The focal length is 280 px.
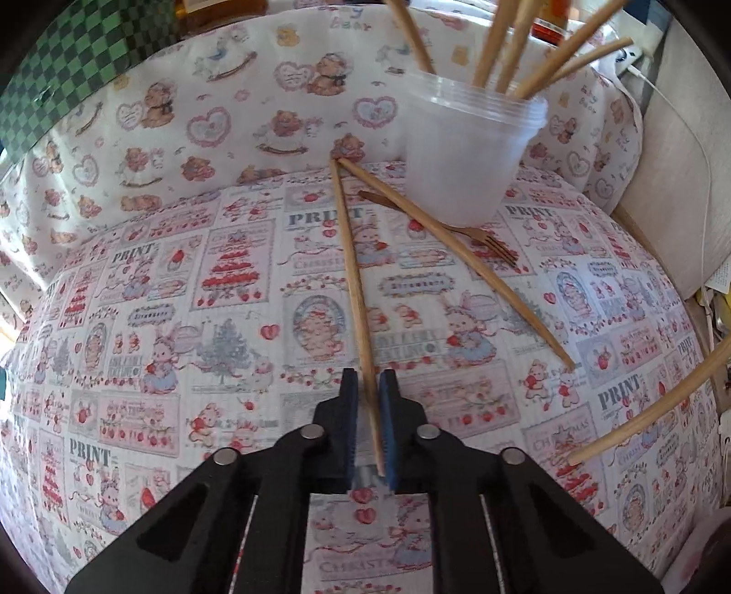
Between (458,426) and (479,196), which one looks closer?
(458,426)

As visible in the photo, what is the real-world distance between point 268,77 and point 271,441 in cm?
23.0

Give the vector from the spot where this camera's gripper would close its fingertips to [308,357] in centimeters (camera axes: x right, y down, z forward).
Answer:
(-2.8, -0.9, 0.7)

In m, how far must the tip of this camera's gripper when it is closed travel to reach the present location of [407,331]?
0.035

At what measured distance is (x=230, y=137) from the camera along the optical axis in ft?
0.571

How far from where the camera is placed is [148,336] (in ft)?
0.460

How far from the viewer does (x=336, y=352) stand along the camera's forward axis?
5.48 inches

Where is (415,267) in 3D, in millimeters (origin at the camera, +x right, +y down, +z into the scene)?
(31, -23, 169)

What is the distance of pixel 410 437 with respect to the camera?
81 millimetres

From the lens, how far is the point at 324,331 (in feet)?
0.478

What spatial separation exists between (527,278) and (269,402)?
0.575 feet

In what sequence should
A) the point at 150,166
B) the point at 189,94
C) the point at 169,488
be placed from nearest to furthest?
1. the point at 169,488
2. the point at 189,94
3. the point at 150,166

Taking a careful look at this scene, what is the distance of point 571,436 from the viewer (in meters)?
0.111

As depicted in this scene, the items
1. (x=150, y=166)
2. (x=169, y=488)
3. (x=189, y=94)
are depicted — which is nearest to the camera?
(x=169, y=488)

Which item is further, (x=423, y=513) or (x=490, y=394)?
(x=490, y=394)

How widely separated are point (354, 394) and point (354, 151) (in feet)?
0.671

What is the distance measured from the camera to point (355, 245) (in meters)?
0.178

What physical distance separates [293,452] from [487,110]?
16.8 cm

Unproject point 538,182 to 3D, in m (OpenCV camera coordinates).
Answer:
(0.186, -0.132, 0.236)

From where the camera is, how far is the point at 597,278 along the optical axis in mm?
170

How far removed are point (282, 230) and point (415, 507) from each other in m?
0.185

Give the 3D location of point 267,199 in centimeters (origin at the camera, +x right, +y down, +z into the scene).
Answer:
(-7.8, -8.5, 20.5)

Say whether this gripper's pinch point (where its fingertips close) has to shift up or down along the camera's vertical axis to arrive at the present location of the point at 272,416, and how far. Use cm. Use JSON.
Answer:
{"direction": "down", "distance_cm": 1.8}

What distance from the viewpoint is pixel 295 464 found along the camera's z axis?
6.5 centimetres

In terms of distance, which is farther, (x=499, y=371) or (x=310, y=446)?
(x=499, y=371)

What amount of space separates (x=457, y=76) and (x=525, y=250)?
5.84 inches

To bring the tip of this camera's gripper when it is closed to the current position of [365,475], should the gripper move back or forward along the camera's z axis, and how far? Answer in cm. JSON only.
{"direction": "back", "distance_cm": 2.3}
